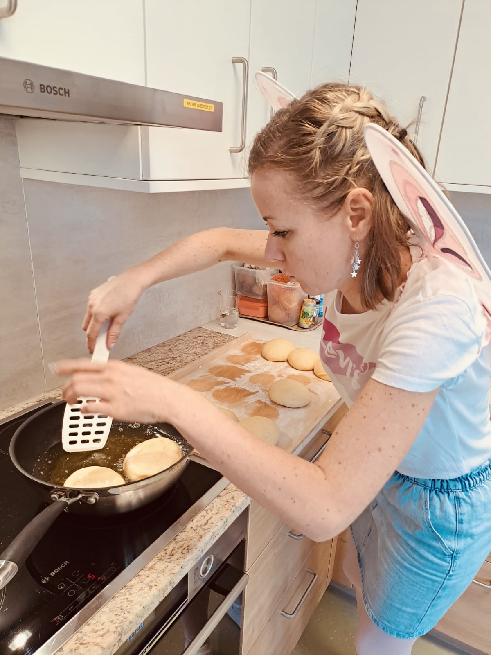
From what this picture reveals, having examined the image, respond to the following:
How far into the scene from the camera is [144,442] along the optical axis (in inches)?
37.5

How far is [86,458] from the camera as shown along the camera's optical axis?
3.13 feet

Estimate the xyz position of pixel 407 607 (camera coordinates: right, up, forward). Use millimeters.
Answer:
(333, -575, 968)

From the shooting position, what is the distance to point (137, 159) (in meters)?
0.89

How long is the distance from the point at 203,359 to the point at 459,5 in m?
1.34

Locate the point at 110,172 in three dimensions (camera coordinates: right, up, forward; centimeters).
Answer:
(-27, 31, 94)

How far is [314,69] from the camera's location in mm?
1455

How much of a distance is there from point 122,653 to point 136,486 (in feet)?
0.76

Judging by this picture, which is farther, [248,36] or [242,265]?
[242,265]

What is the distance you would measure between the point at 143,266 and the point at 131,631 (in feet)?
2.19

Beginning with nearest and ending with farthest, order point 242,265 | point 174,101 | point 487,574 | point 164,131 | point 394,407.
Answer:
point 394,407
point 174,101
point 164,131
point 487,574
point 242,265

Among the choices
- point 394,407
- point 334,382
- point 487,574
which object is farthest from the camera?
point 487,574

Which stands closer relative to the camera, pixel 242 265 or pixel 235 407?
pixel 235 407

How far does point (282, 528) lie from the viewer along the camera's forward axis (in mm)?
1178

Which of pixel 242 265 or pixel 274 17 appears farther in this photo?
pixel 242 265

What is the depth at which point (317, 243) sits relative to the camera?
2.44 ft

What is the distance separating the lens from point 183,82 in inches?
37.0

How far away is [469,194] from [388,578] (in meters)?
1.57

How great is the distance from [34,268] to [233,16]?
723mm

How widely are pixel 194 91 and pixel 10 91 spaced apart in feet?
1.70

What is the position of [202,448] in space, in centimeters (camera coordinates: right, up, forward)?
(-6, -16, 63)

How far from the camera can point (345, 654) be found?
1.55 m

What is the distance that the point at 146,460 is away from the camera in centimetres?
88
